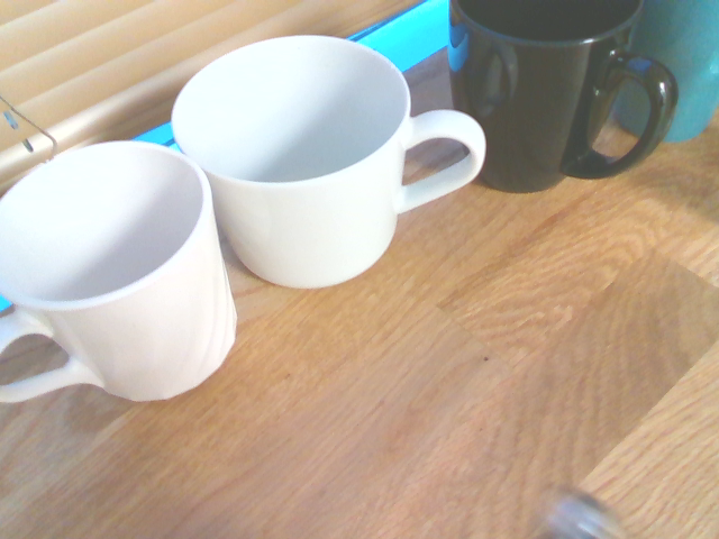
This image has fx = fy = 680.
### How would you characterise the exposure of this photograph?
Bright and somewhat overexposed.

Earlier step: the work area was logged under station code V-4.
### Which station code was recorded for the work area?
The recorded station code was V-4.

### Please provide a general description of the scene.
Several mugs of different colours stand in a row on a wooden surface. Behind them are beige slatted blinds and a bright blue strip. A blurred, shiny object is partly visible at the bottom edge of the image.

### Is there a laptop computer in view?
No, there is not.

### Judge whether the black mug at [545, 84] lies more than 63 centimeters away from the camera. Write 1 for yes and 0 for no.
0

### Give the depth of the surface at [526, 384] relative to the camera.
28.8 centimeters

